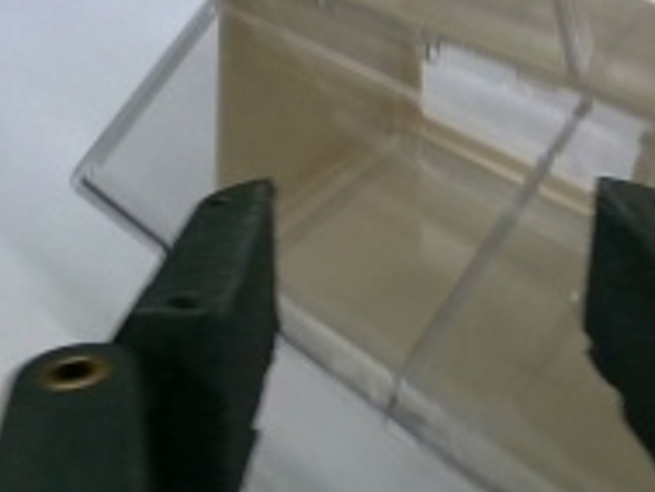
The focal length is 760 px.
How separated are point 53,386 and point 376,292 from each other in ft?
0.751

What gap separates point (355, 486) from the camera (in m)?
0.250

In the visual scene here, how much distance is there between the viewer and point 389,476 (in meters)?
0.251

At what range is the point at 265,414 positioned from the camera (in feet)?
0.890

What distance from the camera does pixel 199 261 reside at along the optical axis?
86 millimetres

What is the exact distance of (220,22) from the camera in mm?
251

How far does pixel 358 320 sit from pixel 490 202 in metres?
0.081

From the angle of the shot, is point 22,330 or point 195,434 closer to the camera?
point 195,434

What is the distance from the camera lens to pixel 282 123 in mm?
290

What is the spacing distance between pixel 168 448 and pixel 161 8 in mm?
451

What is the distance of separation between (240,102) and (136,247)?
97mm

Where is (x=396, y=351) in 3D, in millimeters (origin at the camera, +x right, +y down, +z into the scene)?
(26, 38, 276)

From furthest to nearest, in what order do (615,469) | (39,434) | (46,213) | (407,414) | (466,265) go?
(46,213)
(466,265)
(615,469)
(407,414)
(39,434)

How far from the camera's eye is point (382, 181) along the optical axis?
1.090ft

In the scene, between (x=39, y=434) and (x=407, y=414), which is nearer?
(x=39, y=434)

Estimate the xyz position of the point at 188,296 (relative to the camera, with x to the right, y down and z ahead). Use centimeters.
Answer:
(-1.4, 0.5, 7.8)

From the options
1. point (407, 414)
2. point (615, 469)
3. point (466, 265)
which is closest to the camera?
point (407, 414)

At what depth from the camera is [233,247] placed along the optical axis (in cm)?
8.8

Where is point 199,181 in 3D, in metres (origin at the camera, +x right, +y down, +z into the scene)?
(-0.045, -0.023, 0.268)

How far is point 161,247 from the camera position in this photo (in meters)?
0.224

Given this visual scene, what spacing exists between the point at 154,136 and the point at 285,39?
0.193 feet

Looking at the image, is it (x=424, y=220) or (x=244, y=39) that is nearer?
(x=244, y=39)

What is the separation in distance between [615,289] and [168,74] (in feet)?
0.618
